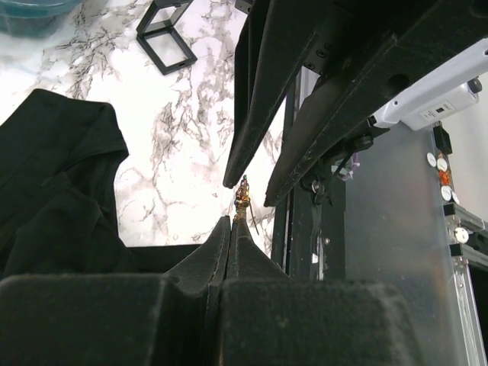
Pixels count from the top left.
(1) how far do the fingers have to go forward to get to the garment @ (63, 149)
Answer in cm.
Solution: ~16.5 centimeters.
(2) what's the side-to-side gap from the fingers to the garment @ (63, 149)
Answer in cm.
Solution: Left: 19.8 centimeters.
